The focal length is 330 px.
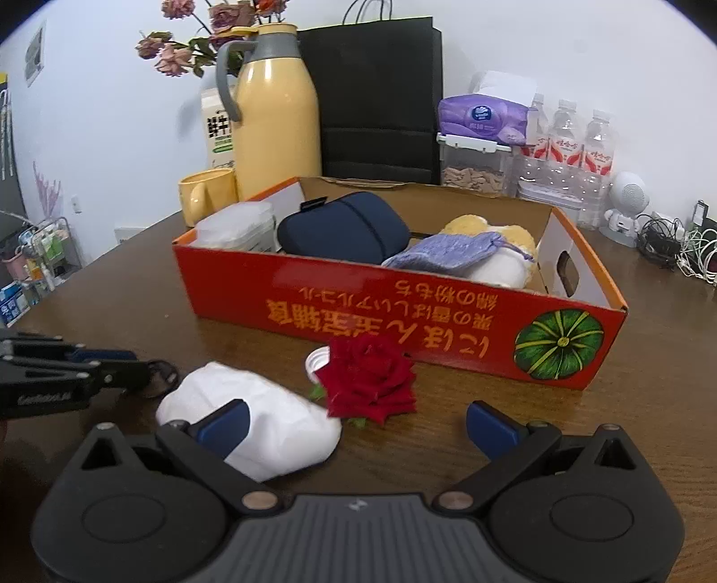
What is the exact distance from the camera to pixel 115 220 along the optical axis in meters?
1.028

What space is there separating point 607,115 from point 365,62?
0.429 meters

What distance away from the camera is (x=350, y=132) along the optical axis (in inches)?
19.73

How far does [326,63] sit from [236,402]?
57.4 cm

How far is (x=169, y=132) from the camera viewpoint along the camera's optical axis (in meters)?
0.733

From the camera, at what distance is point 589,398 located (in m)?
0.192

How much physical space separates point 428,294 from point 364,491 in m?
0.113

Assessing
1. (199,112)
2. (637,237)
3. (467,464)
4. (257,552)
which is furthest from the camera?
(199,112)

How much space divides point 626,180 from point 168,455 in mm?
676

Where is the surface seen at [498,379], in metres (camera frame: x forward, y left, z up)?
(0.212, -0.095, -0.038)

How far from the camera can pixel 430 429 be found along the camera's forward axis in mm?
183

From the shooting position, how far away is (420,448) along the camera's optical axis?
17.4cm

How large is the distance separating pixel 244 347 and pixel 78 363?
0.126 metres

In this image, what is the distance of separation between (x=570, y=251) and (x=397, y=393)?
0.221 m

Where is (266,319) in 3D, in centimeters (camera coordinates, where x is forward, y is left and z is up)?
(24.5, 7.0, 0.4)

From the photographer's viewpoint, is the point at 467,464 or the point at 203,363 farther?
the point at 203,363

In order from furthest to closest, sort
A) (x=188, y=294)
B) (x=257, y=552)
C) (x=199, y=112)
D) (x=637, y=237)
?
(x=199, y=112) > (x=637, y=237) > (x=188, y=294) > (x=257, y=552)

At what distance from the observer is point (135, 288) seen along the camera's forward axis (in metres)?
0.325

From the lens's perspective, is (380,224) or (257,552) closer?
(257,552)

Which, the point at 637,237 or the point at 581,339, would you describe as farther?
the point at 637,237

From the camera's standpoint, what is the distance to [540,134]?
0.433 m

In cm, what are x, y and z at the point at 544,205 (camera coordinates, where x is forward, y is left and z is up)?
(32.8, -21.5, 13.8)

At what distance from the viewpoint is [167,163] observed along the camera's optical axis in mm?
797
